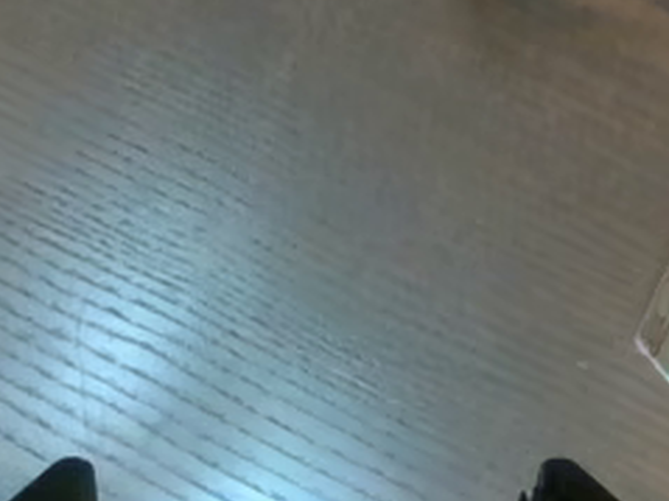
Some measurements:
The spot at pixel [429, 471] and the spot at pixel [536, 23]: distance, in m? Digits only. -> 0.132
what depth is the spot at pixel [631, 340] at
(in m) Digits only. -> 0.261
What's the range from the camera to the spot at pixel [536, 23], in m? Digits only. -> 0.242
I need the actual distance from the spot at pixel [631, 340] to the spot at pixel [225, 60], not the on-screen one. (in m) Digits only. -> 0.138
Does the spot at pixel [544, 340] lie beyond 0.4 meters of the camera? (yes/no) -> No
